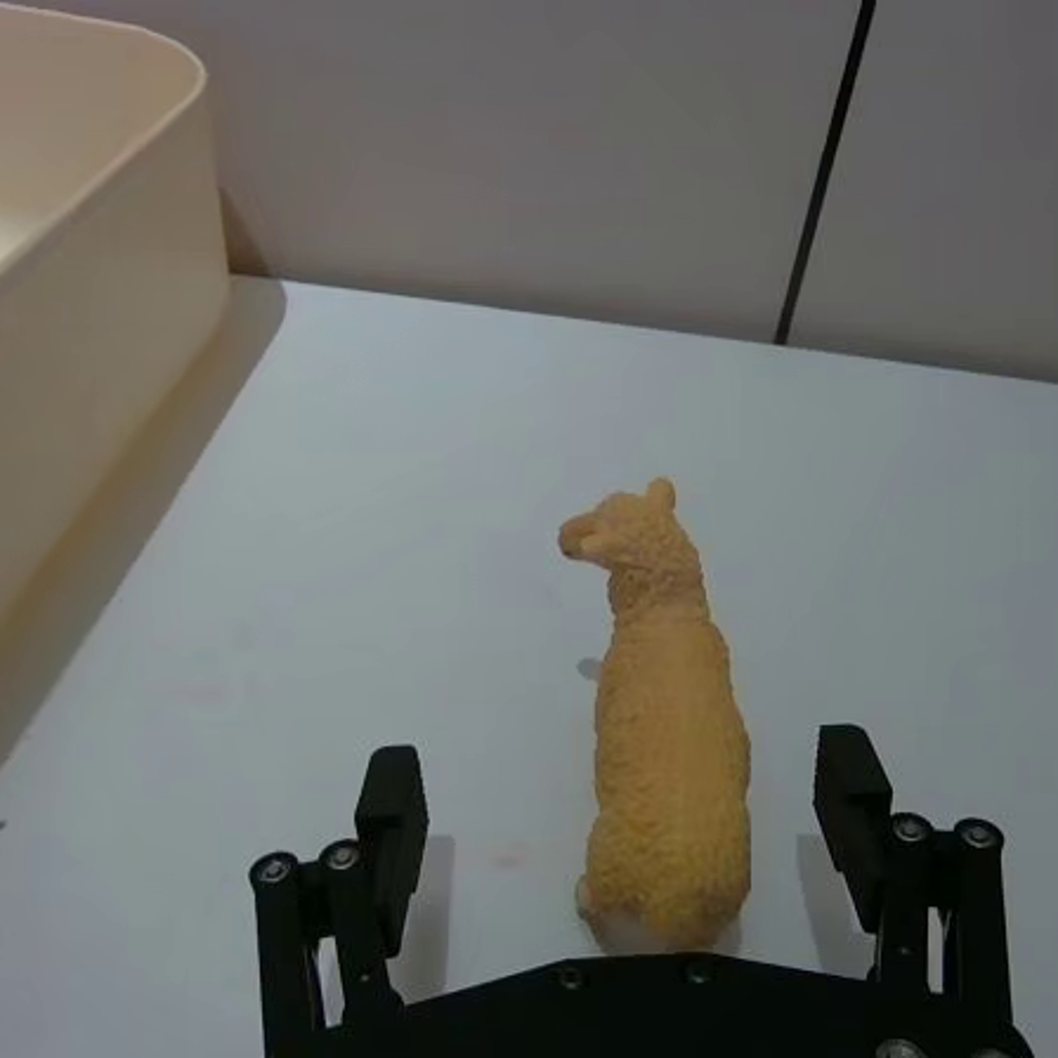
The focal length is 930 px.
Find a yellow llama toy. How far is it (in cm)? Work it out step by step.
Position in the image: (664, 726)
Opposite edges: (594, 718), (741, 711)
Apparent span = √((741 − 594)² + (718 − 711)²) = 147 px
Physical span ≈ 2.6 cm
Distance from the camera = focal length × physical span ÷ apparent span = 930 × 2.6 ÷ 147 = 16.4 cm
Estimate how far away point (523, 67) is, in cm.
28.7
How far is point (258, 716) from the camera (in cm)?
21.5
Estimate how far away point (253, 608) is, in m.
0.24
